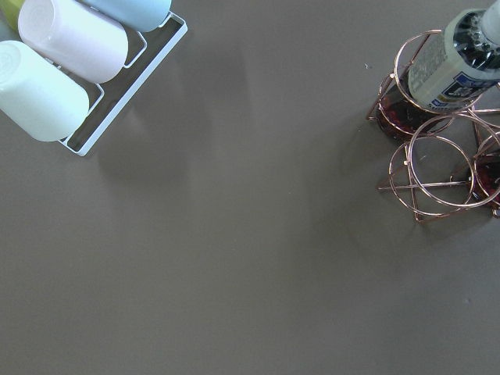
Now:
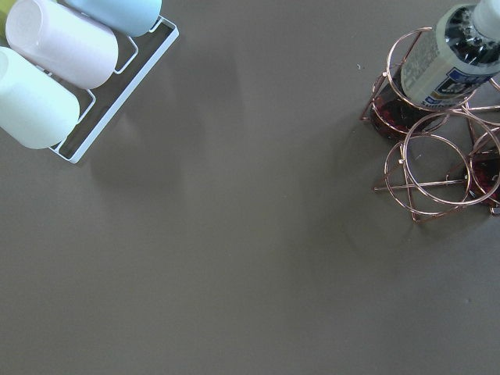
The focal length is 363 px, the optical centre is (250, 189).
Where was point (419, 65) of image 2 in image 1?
[426, 68]
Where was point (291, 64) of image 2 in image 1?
[299, 62]
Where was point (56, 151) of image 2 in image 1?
[65, 143]
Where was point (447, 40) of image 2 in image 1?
[455, 44]
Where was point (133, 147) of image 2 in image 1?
[141, 141]
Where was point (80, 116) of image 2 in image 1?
[89, 109]
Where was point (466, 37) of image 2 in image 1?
[474, 42]
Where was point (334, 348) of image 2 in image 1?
[334, 344]
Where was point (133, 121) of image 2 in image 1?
[141, 115]
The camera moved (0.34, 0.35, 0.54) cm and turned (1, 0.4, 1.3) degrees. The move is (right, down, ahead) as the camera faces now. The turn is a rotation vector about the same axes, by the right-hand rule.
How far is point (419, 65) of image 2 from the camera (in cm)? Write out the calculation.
In image 1: (426, 68)
Lens distortion: small
With the camera's turn undone = (426, 68) rotated by (-1, -0.4, -1.3) degrees = (419, 71)
Shift in y = 71 − 65 = 6 px, too small to triangulate
Estimated depth ≈ 30.4 cm
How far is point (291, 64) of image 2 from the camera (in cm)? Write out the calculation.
In image 1: (299, 62)
Lens distortion: small
With the camera's turn undone = (299, 62) rotated by (-1, -0.4, -1.3) degrees = (293, 68)
Shift in y = 68 − 64 = 4 px, too small to triangulate
Estimated depth ≈ 47.3 cm
